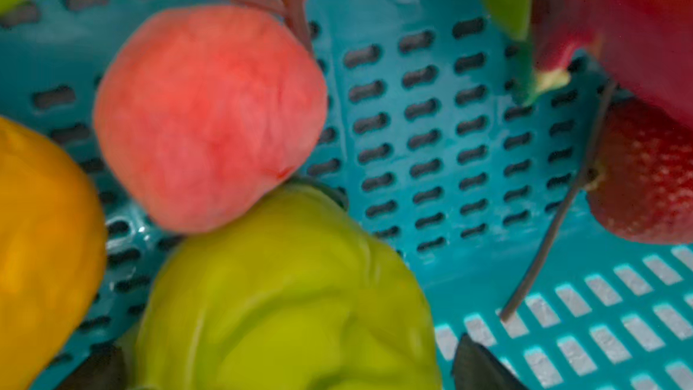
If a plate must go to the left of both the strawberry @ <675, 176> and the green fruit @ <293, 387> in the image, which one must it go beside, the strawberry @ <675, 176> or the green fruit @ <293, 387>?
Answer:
the green fruit
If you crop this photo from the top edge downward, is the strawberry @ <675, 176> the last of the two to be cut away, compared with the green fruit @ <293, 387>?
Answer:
no
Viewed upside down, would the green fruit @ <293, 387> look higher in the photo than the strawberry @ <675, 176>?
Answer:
yes
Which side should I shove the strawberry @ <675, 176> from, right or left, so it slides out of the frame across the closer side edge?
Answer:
left
